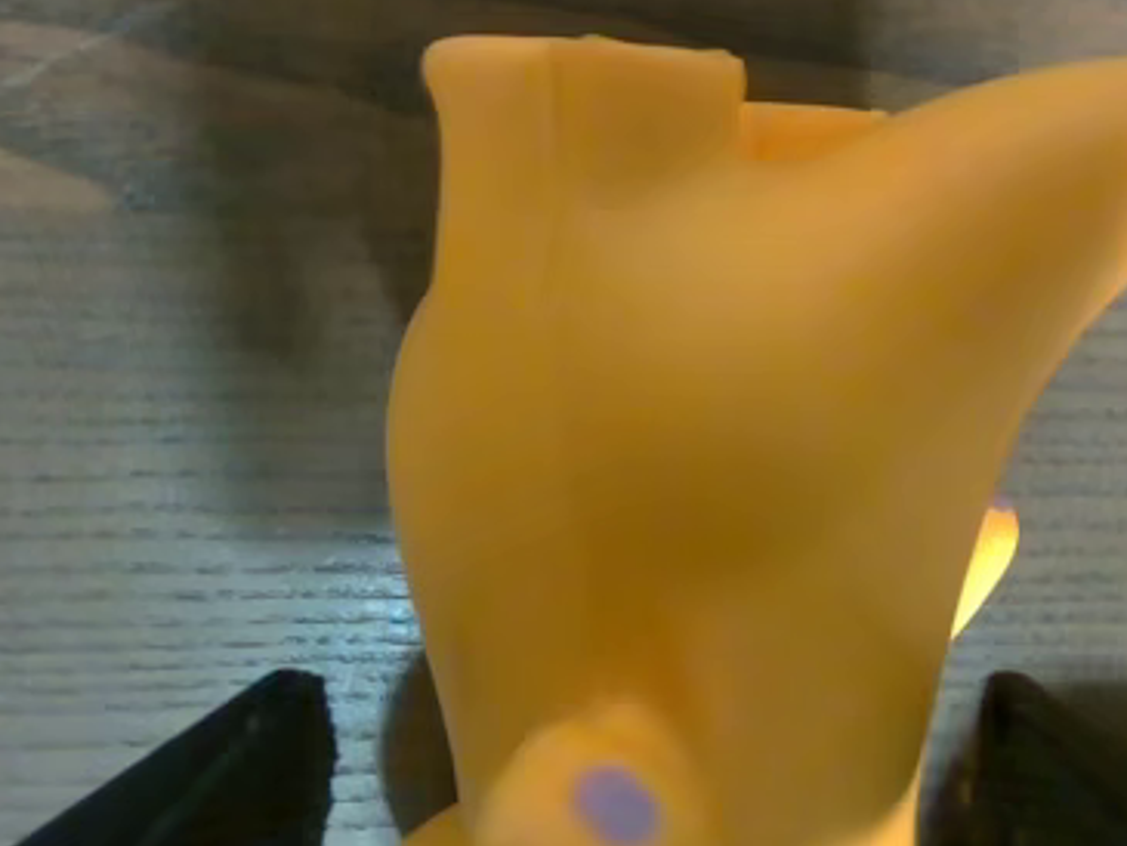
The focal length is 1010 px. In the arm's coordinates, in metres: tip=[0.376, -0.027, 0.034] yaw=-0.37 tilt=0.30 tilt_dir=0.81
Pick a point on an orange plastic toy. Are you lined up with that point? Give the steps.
Orange plastic toy: pixel (758, 310)
Going straight down, the gripper lands at: (587, 556)
Error right in the picture ≈ 0.008 m
Error up in the picture ≈ 0.041 m
Picture right, in the arm's axes = (cos(yaw), sin(yaw)) = (cos(-0.37), sin(-0.37)) = (0.932, -0.362)
Picture up, in the arm's axes = (-sin(yaw), cos(yaw)) = (0.362, 0.932)
Move = error right * picture right + error up * picture up = 0.008 * (0.932, -0.362) + 0.041 * (0.362, 0.932) = (0.022, 0.035) m
New position = tip + move = (0.376, -0.027) + (0.022, 0.035) = (0.398, 0.008) m
Length of the move = sqrt(0.022^2 + 0.035^2) = 0.041 m
Lined up (within 0.02 m)? 0.041 >= 0.02, so no
